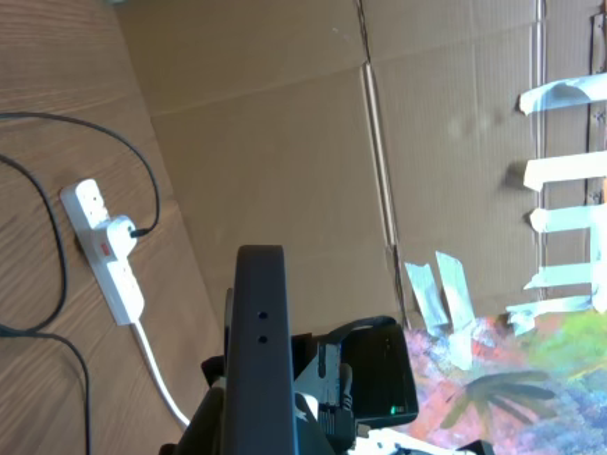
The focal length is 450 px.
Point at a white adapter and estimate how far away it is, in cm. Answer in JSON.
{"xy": [109, 242], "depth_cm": 57.1}
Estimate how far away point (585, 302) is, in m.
1.025
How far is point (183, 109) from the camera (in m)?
0.905
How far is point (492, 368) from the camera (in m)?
1.116
